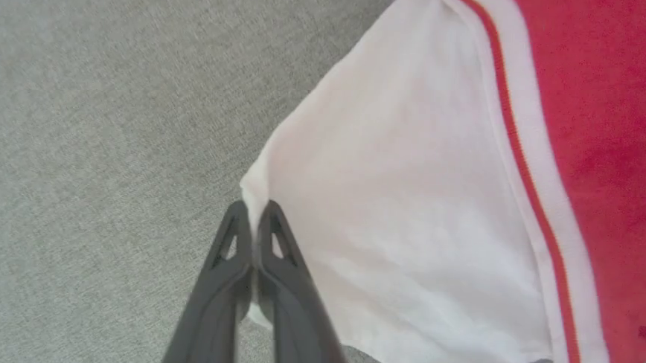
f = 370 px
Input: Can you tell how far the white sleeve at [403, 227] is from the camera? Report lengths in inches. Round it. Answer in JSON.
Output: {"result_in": 6}
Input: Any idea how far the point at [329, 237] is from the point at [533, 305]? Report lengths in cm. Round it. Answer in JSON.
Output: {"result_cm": 8}
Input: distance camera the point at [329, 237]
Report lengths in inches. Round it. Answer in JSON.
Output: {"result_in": 6}
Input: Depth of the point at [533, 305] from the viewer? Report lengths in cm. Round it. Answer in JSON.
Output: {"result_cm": 16}
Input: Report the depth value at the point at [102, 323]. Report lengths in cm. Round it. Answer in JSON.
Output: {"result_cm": 18}
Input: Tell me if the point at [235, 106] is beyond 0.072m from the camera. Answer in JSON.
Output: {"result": true}
